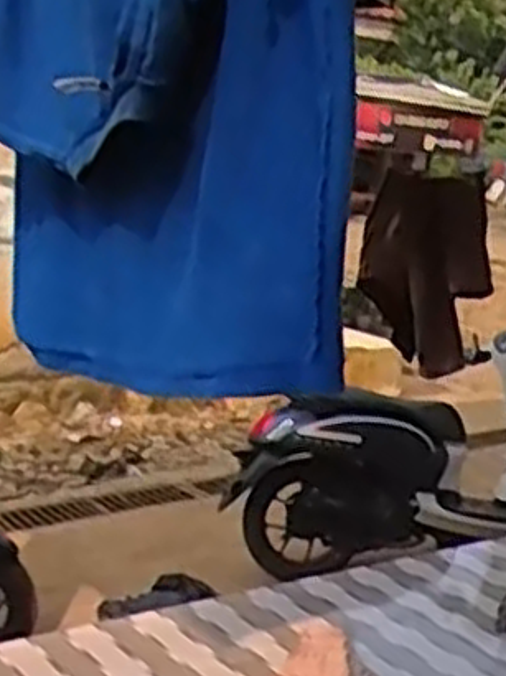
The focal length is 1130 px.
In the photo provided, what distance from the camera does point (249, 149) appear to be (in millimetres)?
753

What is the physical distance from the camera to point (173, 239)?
0.856 m

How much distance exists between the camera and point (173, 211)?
0.838 m

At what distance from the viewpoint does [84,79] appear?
85.9 cm

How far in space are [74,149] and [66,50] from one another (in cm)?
7.9

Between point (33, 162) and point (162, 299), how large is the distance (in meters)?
0.214

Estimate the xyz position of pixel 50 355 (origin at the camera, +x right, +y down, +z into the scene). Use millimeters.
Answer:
(-181, 17, 1047)

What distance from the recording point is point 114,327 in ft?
3.182

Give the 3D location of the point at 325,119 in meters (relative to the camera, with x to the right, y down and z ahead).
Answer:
(0.042, -0.124, 0.653)

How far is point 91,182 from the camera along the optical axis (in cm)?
91.0

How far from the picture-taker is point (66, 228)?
1.025m

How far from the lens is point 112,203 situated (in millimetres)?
916

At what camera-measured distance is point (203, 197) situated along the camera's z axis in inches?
30.75

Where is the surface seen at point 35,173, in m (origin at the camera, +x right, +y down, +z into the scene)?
(-0.188, -0.142, 1.021)
